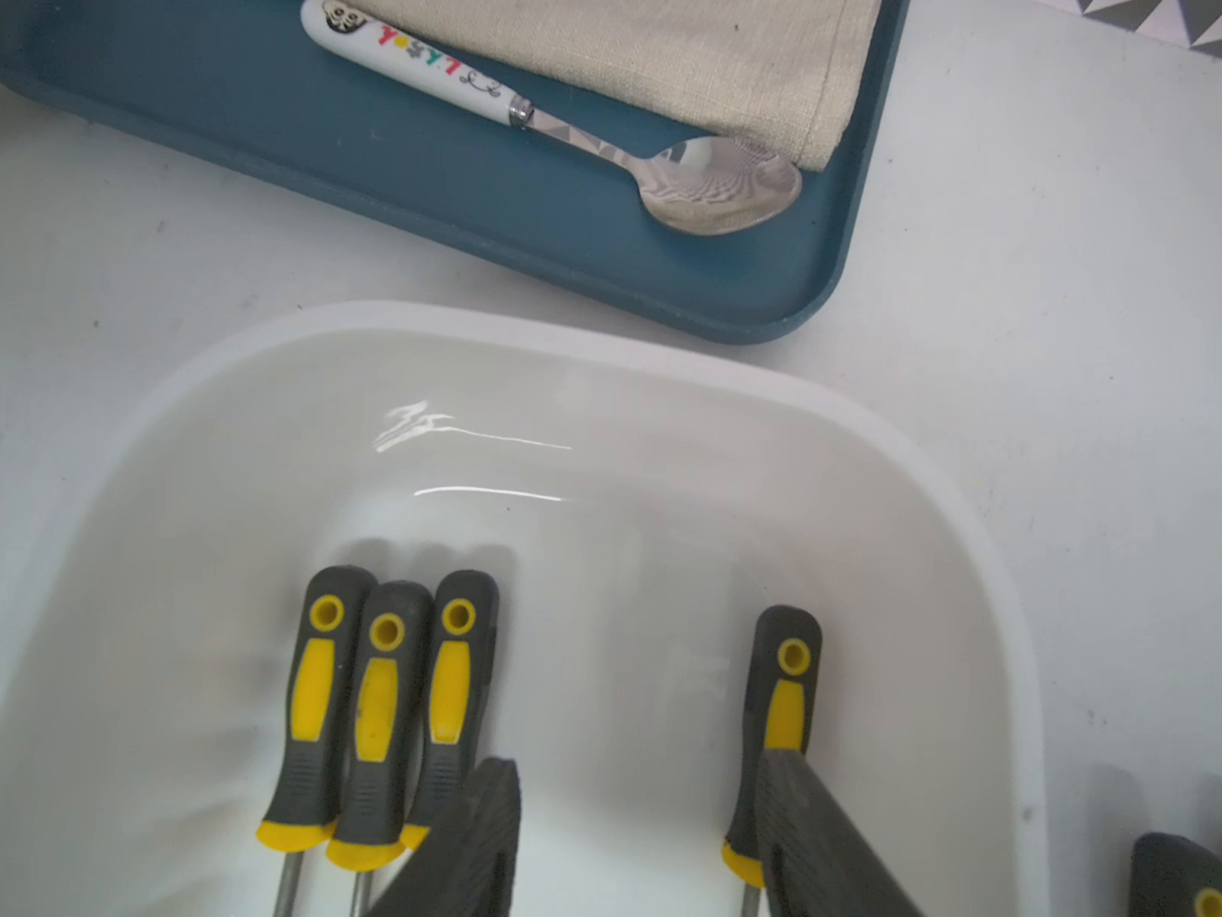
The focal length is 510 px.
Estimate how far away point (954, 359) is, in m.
0.182
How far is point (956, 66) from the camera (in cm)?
21.9
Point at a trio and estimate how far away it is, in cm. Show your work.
Position in the image: (379, 697)
Edge pixels: (285, 737), (476, 750)
Size in pixels = √((476 − 285)² + (750 − 737)²) = 191 px
Actual size ≈ 4.5 cm
Distance from the camera = focal length × actual size / size in pixels = 510 × 4.5 / 191 = 12.0 cm
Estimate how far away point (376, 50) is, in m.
0.175
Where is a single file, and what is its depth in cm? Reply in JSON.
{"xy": [782, 683], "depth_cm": 13.2}
